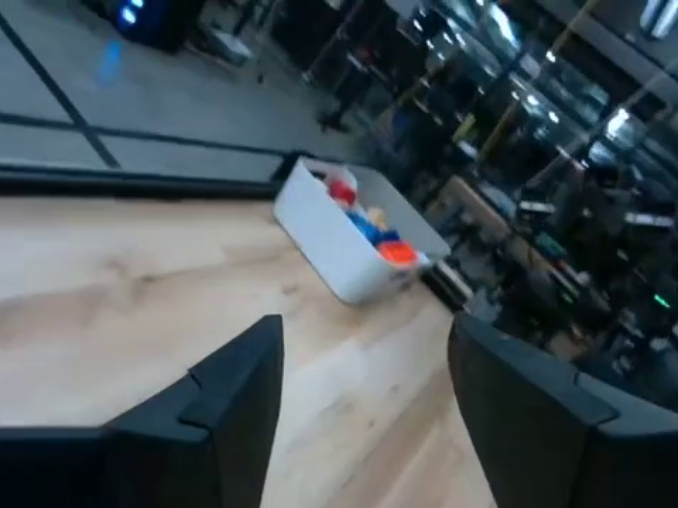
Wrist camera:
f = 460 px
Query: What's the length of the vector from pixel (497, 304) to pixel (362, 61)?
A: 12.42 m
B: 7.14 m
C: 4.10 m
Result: C
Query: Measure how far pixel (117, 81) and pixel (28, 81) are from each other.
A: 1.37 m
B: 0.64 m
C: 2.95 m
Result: B
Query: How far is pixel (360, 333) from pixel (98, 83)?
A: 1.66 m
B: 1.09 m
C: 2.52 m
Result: C
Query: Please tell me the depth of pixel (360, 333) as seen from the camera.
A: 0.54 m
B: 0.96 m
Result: A
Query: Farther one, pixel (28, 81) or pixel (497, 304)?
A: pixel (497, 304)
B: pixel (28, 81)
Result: B
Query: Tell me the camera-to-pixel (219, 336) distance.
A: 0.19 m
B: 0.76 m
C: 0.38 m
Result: C
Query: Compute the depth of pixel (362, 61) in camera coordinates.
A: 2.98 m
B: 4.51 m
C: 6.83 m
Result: B
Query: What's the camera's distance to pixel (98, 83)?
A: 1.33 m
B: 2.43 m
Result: B
